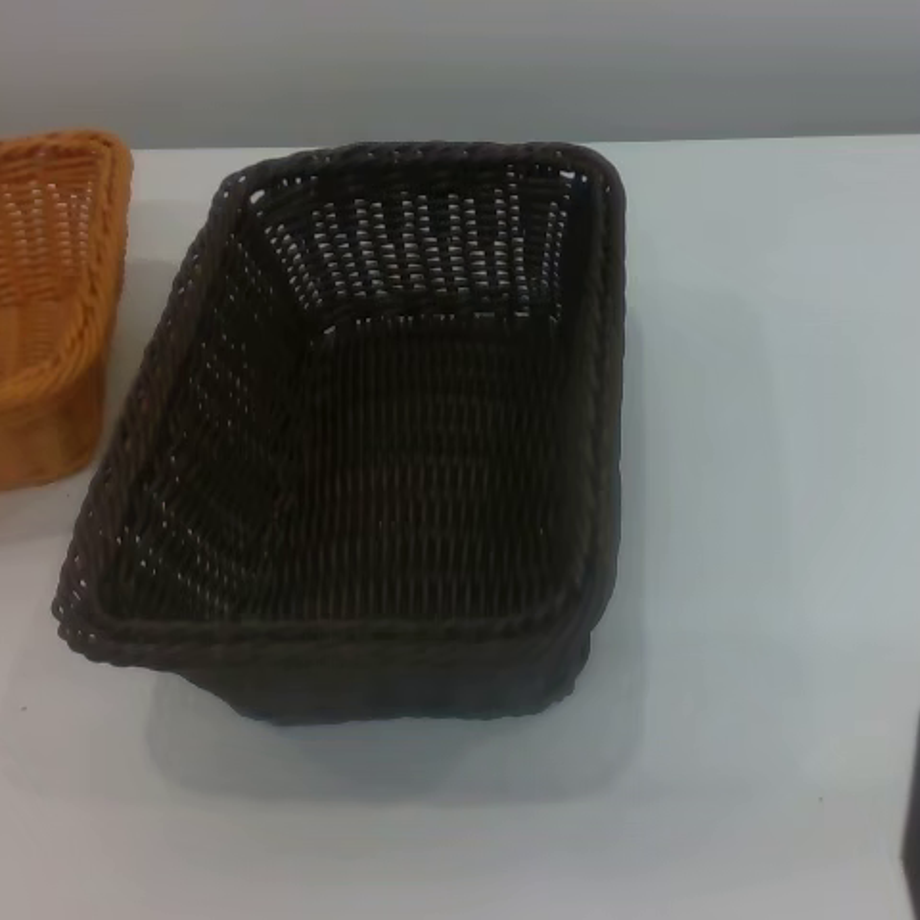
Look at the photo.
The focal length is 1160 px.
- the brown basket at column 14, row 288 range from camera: 61.3 centimetres.
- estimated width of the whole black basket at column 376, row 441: 18.9 centimetres.
